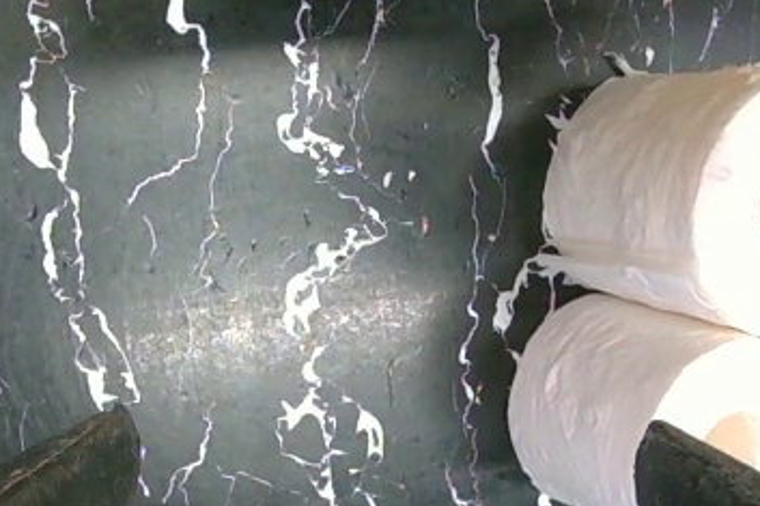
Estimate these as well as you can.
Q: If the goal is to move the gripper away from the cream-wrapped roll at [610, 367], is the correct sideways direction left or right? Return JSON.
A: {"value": "left"}
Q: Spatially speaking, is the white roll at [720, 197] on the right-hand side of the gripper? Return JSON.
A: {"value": true}
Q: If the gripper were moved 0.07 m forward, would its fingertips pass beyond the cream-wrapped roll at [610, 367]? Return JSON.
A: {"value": false}
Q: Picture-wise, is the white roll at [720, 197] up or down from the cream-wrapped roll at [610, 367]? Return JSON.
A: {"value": "up"}
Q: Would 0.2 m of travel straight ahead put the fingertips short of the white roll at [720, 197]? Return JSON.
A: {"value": false}
